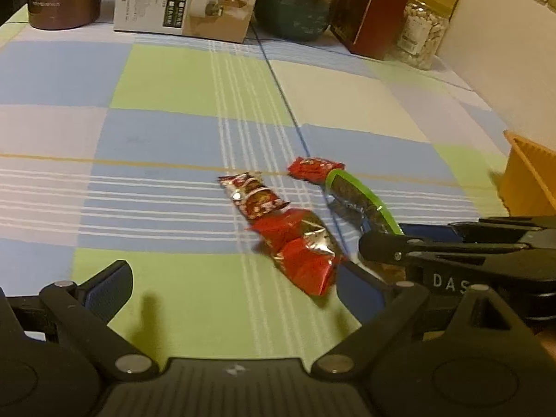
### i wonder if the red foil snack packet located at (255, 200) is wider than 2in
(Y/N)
N

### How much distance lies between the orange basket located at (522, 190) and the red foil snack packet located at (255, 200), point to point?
distance from the orange basket located at (522, 190) to the red foil snack packet located at (255, 200) is roughly 11.3in

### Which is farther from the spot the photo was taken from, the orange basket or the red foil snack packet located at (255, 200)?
Between the orange basket and the red foil snack packet located at (255, 200), the object deeper in the scene is the orange basket.

